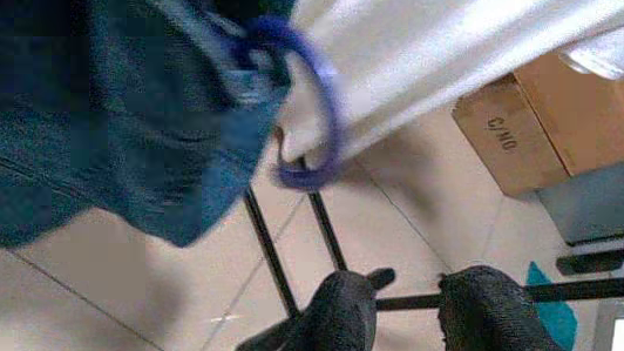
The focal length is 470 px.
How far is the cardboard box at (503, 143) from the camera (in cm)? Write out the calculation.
Physical size ≈ 19.0 cm
Edges: (480, 156), (540, 124)
Apparent size = √((540 - 480)² + (156 - 124)²) = 68 px
Depth = focal length × physical size / apparent size = 470 × 19.0 / 68 = 131.3 cm
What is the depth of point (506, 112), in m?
1.188
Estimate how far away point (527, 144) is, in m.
1.230
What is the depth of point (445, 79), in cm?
57.7
